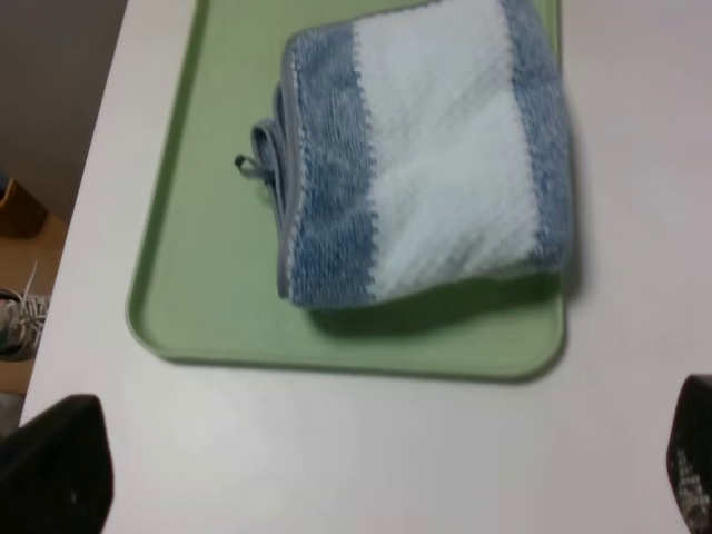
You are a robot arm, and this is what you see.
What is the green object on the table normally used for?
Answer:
It is a tray, normally used for carrying or holding things.
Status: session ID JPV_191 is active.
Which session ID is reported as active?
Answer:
The active session ID is JPV_191.
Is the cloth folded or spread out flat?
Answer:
Folded.
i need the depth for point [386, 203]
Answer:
Roughly 358 mm.
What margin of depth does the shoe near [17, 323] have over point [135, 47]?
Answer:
I'd say 472 mm.
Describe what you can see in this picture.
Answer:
A striped blue and white towel lies on a green tray, which sits on a white table. Dark gripper parts show at the lower left and right edges. Part of a shoe with laces can be seen past the table's left edge.
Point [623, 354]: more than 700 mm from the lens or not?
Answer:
no
